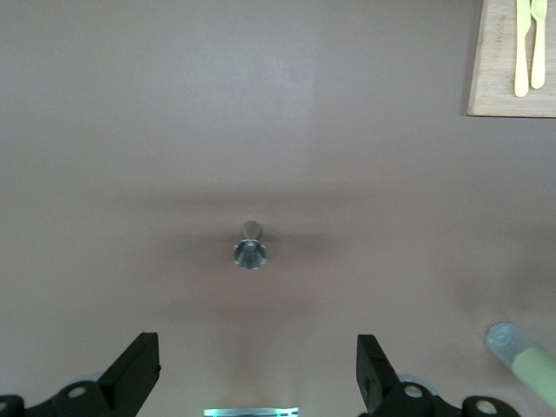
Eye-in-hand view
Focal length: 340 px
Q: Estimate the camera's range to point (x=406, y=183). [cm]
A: 60.6
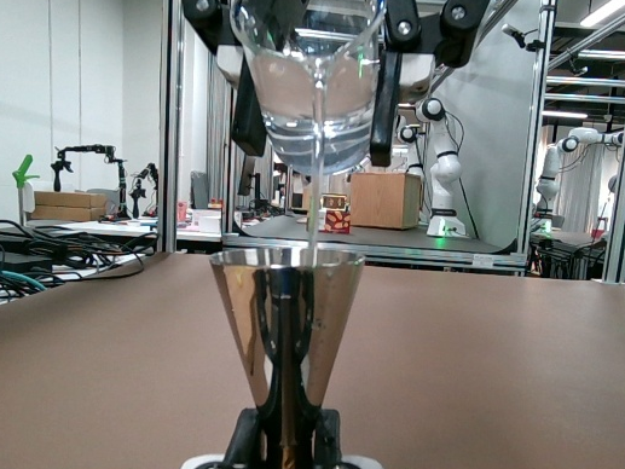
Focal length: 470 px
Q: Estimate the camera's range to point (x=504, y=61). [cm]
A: 226.3
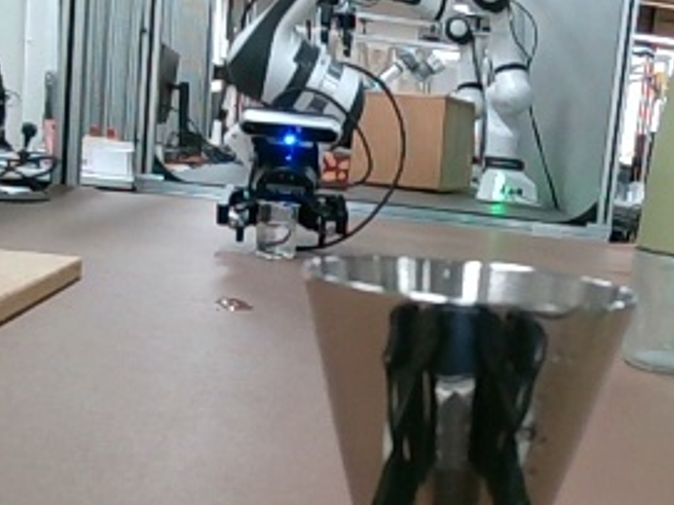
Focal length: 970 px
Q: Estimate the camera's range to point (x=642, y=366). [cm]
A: 66.0
